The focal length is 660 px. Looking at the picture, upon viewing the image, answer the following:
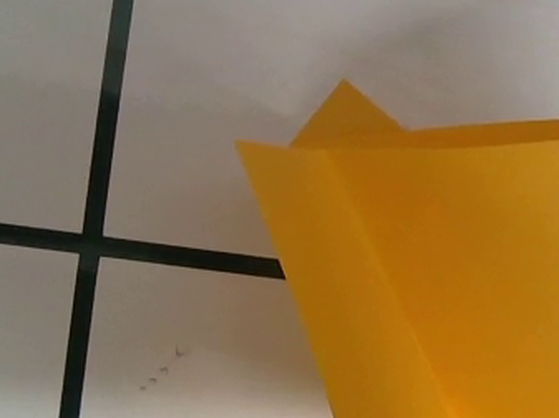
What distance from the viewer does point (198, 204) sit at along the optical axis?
0.432ft

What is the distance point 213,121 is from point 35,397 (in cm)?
6.4

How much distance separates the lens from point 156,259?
13.1 centimetres

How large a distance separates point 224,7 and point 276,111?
2.3 centimetres

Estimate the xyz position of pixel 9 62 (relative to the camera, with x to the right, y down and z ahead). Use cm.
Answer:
(-5.2, -2.8, 13.0)

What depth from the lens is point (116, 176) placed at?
0.131 metres

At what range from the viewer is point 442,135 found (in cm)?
13.0

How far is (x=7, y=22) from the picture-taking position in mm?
130

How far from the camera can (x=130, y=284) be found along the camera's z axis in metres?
0.130

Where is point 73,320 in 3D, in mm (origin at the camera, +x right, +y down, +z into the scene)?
(-40, 22, 129)

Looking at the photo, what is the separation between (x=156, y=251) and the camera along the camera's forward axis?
0.429ft

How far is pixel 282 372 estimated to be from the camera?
0.433 ft

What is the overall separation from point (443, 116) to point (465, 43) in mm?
16

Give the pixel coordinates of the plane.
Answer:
(544,312)
